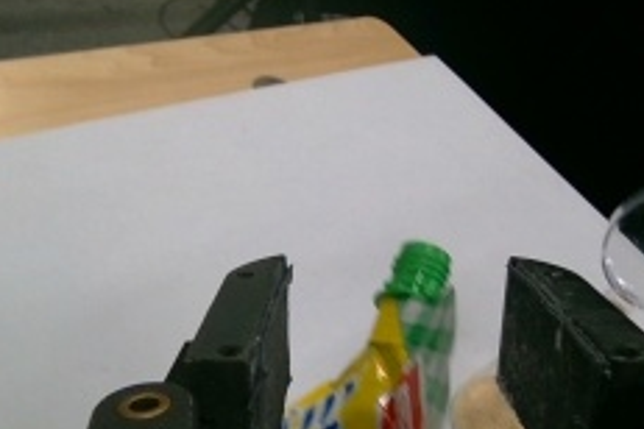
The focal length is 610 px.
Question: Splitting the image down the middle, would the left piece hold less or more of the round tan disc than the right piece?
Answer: Less.

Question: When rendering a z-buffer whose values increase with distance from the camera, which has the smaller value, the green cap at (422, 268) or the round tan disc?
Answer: The green cap.

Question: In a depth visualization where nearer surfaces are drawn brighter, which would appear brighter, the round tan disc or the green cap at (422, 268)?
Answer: The green cap.

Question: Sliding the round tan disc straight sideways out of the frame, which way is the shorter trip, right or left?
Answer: Right.

